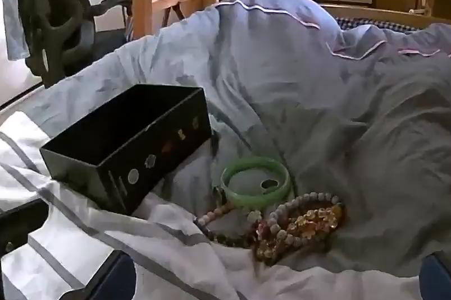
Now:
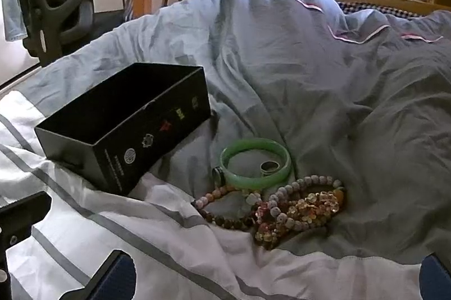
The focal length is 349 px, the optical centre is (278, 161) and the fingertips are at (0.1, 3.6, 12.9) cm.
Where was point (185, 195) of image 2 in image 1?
[187, 214]
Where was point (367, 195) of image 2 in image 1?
[363, 211]
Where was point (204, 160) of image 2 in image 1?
[205, 179]
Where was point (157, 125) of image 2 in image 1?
[159, 145]
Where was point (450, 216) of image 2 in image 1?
[446, 228]
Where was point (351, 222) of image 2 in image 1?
[349, 237]
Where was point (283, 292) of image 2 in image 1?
out of view
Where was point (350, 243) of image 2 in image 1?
[347, 257]
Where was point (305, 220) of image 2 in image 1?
[304, 236]
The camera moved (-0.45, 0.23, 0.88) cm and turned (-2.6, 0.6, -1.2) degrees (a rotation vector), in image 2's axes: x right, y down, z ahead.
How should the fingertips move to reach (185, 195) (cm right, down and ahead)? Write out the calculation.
Match in image 1: (187, 214)
Lens distortion: small
With the camera's turn undone = (187, 214) rotated by (2.6, -0.6, 1.2) degrees = (183, 196)
Shift in x = 183 − 185 = -2 px, too small to triangulate
Depth ≈ 31.6 cm
Right of the camera ≈ -8.8 cm
Down from the camera ≈ 3.2 cm
Offset = (right, down, depth) − fingertips = (-8.8, 3.2, 31.6) − (0.1, 3.6, 12.9) = (-8.9, -0.4, 18.7) cm
If I closed now, would that point be between the fingertips? no
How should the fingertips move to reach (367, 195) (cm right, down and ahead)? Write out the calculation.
Match in image 1: (363, 211)
Lens distortion: small
With the camera's turn undone = (363, 211) rotated by (2.6, -0.6, 1.2) degrees = (358, 197)
Shift in x = 358 − 367 = -9 px, too small to triangulate
Depth ≈ 30.9 cm
Right of the camera = (x − centre x) × depth ÷ focal length = (367 − 278) × 30.9 ÷ 349 = 7.9 cm
Down from the camera = (y − centre y) × depth ÷ focal length = (195 − 161) × 30.9 ÷ 349 = 3.0 cm
Offset = (right, down, depth) − fingertips = (7.9, 3.0, 30.9) − (0.1, 3.6, 12.9) = (7.8, -0.6, 18.0) cm
If I closed now, would that point be between the fingertips? no
